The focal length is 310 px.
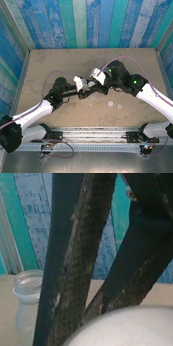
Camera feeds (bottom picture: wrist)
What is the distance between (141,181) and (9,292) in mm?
697

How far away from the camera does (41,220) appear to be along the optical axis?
2.715 ft

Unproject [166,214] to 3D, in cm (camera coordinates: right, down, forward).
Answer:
(2.7, -1.5, 10.6)

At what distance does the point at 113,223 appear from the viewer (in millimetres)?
739

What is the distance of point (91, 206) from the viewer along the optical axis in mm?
70

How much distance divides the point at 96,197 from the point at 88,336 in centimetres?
3.1

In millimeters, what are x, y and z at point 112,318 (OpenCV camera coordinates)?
(6, 14, 70)

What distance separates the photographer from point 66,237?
0.068 meters

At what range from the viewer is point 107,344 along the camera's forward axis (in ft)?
0.208

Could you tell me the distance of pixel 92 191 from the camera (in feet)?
0.226

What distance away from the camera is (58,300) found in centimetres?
6.8

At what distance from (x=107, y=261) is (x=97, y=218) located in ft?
2.359

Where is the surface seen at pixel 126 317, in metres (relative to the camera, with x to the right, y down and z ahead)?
(0.009, 0.013, 0.069)

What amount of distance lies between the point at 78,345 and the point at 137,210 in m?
0.062

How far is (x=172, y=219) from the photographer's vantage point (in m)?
0.107

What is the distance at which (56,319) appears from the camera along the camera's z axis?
0.068 meters
